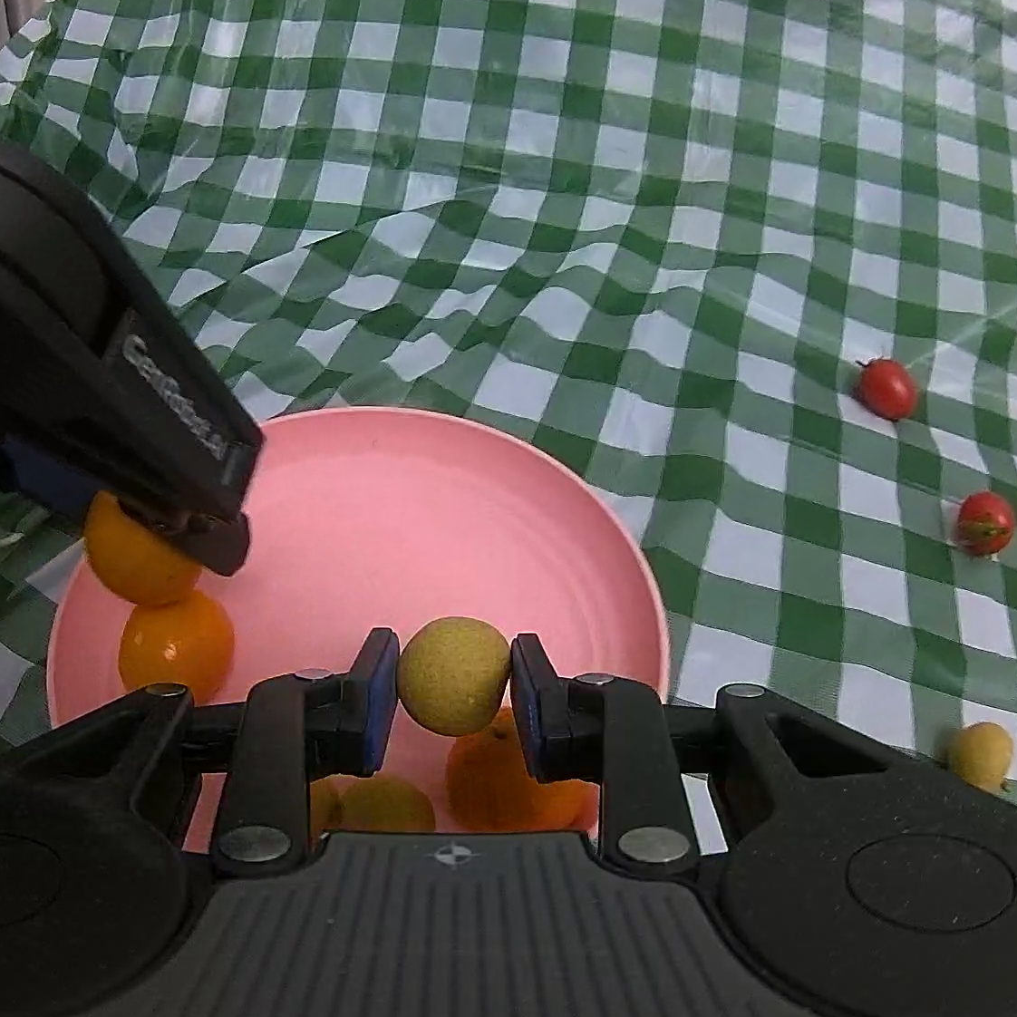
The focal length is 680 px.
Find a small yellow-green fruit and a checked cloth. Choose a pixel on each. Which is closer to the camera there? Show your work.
Small yellow-green fruit: at (455, 689), depth ≈ 12.6 cm
Checked cloth: at (555, 154), depth ≈ 42.5 cm
Comparison: 12.6 < 42.5
Closer: small yellow-green fruit
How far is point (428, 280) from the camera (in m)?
0.382
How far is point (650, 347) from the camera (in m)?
0.333
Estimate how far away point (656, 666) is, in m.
0.193
